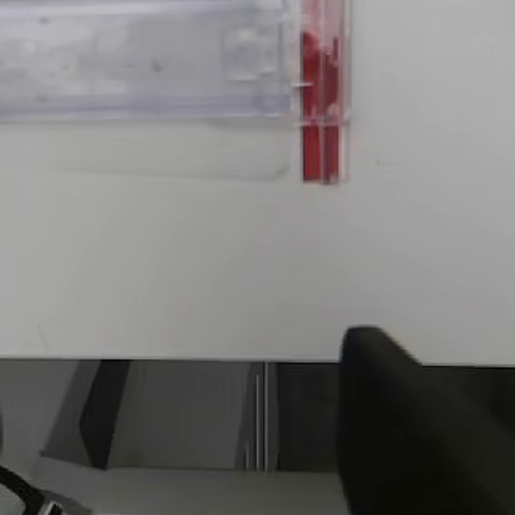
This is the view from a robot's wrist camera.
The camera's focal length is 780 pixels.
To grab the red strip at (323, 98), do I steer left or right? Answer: right
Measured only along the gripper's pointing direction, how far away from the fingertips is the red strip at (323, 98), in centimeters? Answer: 9.9
